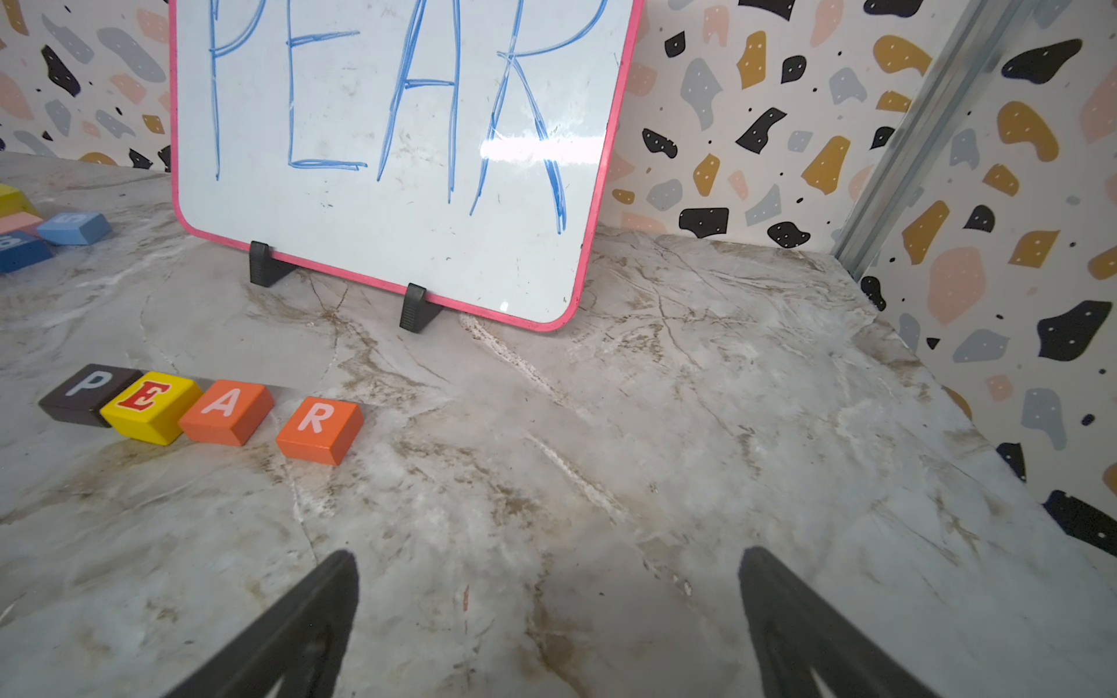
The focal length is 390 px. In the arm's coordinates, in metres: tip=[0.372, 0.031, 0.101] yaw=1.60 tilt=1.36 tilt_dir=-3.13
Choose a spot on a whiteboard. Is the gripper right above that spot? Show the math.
Whiteboard: pixel (388, 231)
Spot straight below the gripper: (535, 680)
Error right in the image ~ -0.118 m
Error up in the image ~ 0.228 m
Image right, in the arm's axes = (cos(yaw), sin(yaw)) = (cos(1.60), sin(1.60)) = (-0.029, 1.000)
Image up, in the arm's axes = (-sin(yaw), cos(yaw)) = (-1.000, -0.029)
Move = error right * image right + error up * image up = -0.118 * (-0.029, 1.000) + 0.228 * (-1.000, -0.029) = (-0.225, -0.125) m
Target = tip + move = (0.372, 0.031) + (-0.225, -0.125) = (0.147, -0.094) m
Distance to move = sqrt((-0.225)**2 + (-0.125)**2) = 0.257 m
Lined up (within 0.02 m)? 0.257 >= 0.02, so no
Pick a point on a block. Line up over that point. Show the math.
Block: pixel (228, 414)
Spot straight below the gripper: (535, 680)
Error right in the image ~ -0.169 m
Error up in the image ~ 0.099 m
Image right, in the arm's axes = (cos(yaw), sin(yaw)) = (cos(1.60), sin(1.60)) = (-0.029, 1.000)
Image up, in the arm's axes = (-sin(yaw), cos(yaw)) = (-1.000, -0.029)
Move = error right * image right + error up * image up = -0.169 * (-0.029, 1.000) + 0.099 * (-1.000, -0.029) = (-0.094, -0.172) m
Target = tip + move = (0.372, 0.031) + (-0.094, -0.172) = (0.278, -0.141) m
Distance to move = sqrt((-0.094)**2 + (-0.172)**2) = 0.196 m
Lined up before moving (within 0.02 m)? 0.196 >= 0.02, so no
